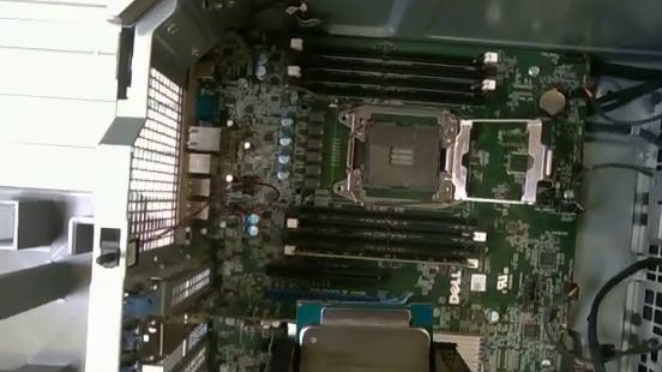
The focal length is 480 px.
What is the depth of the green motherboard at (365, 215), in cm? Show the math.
Actual size ≈ 29.8 cm
Edge pixels: (193, 204), (575, 229)
Apparent size = √((575 − 193)² + (229 − 204)²) = 383 px
Depth = focal length × actual size ÷ apparent size = 480 × 29.8 ÷ 383 = 37.3 cm
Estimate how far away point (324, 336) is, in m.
0.156
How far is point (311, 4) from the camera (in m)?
0.317
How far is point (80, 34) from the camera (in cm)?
39.4
